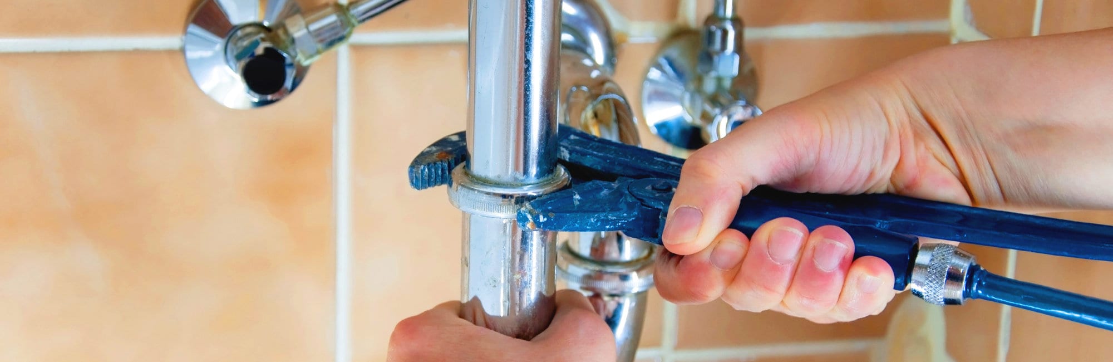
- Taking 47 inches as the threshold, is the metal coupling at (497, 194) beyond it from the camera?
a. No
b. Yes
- a
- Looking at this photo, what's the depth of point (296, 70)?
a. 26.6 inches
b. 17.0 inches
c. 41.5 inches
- a
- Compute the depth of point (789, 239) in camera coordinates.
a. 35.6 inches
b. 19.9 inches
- b
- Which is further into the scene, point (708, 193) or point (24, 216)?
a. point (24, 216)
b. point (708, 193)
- a
